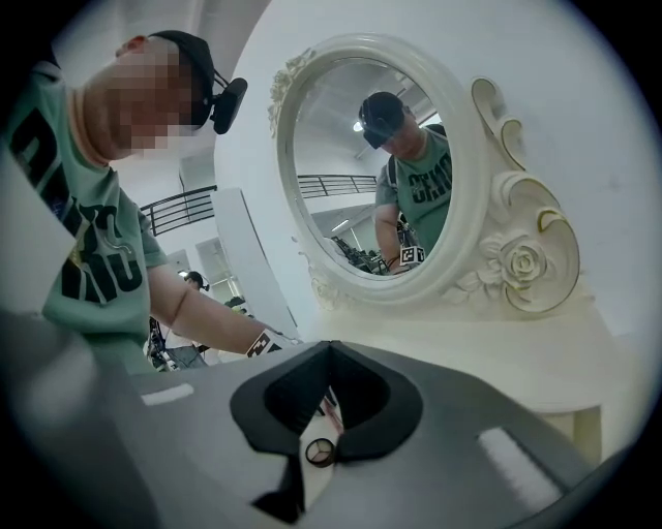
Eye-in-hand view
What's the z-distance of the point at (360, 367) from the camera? 3.0 inches
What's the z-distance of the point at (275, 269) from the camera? 40.0 inches
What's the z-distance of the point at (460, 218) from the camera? 6.5 inches
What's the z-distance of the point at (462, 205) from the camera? 6.2 inches
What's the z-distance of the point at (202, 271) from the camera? 95.7 inches
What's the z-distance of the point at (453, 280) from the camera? 8.1 inches
